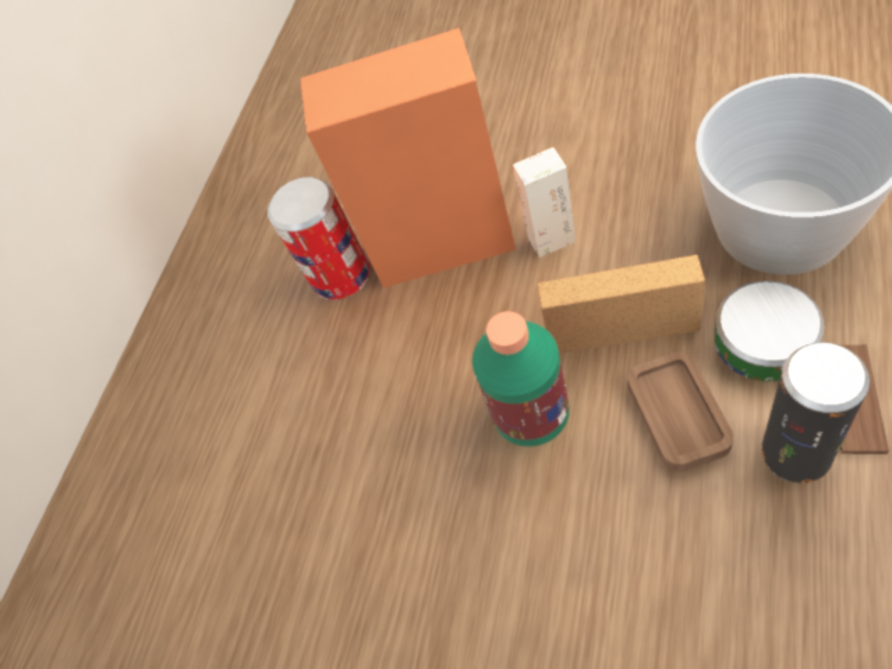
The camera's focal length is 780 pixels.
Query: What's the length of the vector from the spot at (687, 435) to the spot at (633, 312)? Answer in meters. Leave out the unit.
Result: 0.11
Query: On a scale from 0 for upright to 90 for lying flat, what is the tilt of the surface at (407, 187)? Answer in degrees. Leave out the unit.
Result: 0
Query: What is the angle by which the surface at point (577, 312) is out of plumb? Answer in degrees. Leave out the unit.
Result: 0
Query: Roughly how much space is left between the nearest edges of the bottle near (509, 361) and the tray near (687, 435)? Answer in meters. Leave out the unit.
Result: 0.05
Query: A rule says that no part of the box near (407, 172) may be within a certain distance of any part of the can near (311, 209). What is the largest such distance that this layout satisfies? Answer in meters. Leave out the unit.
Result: 0.01
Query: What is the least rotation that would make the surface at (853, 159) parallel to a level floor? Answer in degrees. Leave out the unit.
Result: 77
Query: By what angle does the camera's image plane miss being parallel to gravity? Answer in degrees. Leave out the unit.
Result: 55
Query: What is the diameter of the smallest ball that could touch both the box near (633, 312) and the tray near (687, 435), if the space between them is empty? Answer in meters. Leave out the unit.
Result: 0.03
